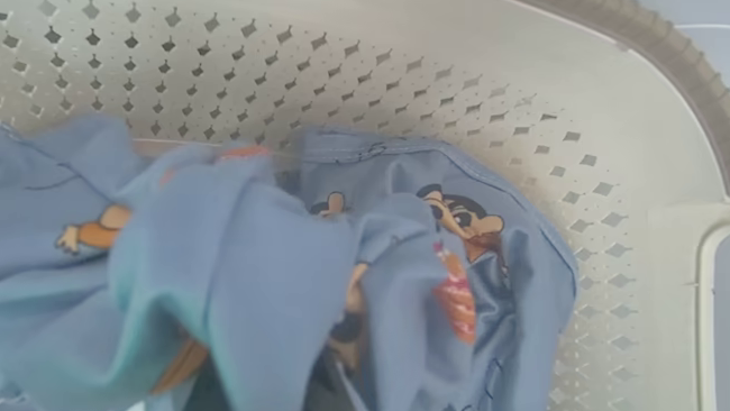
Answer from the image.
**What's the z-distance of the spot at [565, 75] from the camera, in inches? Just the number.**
8.4

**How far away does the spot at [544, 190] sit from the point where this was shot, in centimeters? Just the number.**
25.8

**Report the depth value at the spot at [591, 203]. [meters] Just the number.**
0.248

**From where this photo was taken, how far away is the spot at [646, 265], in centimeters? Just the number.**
23.5

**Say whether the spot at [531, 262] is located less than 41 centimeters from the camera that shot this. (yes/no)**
Yes

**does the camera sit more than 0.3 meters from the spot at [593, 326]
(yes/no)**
No

